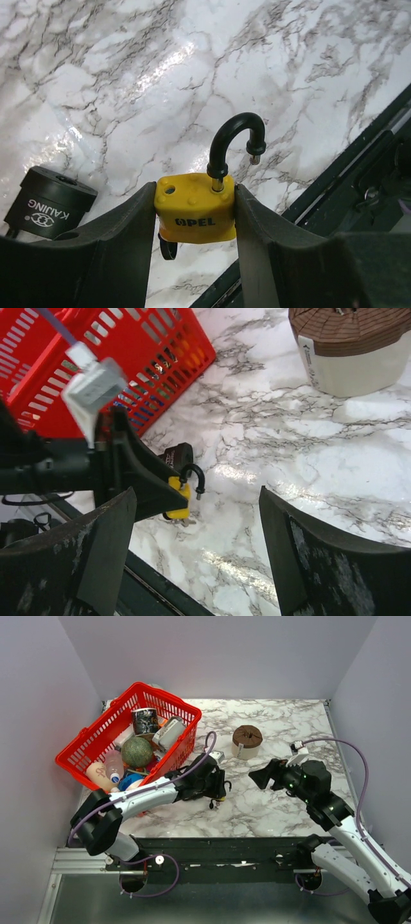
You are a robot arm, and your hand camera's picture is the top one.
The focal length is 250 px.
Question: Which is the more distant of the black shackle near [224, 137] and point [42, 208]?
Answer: point [42, 208]

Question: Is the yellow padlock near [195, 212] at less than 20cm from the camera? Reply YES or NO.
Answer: YES.

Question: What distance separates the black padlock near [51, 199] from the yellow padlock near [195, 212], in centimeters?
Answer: 14.0

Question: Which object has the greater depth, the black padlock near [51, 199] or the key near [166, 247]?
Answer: black padlock

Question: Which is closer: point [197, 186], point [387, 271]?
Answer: point [387, 271]

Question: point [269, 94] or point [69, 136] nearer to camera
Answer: point [69, 136]

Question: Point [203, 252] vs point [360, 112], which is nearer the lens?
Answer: point [203, 252]

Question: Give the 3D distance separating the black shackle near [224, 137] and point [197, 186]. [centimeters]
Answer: 3.8

